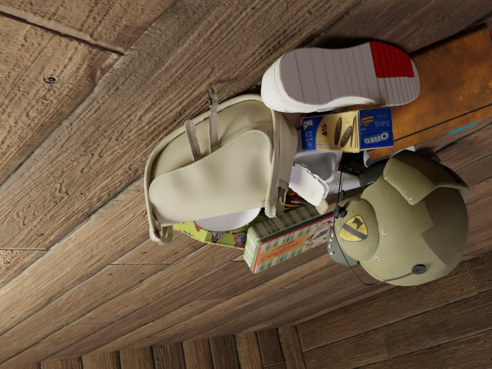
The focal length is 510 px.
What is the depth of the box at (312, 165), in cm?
89.9
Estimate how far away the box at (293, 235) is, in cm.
103.8
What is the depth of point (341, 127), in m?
0.74
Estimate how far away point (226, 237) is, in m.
1.00
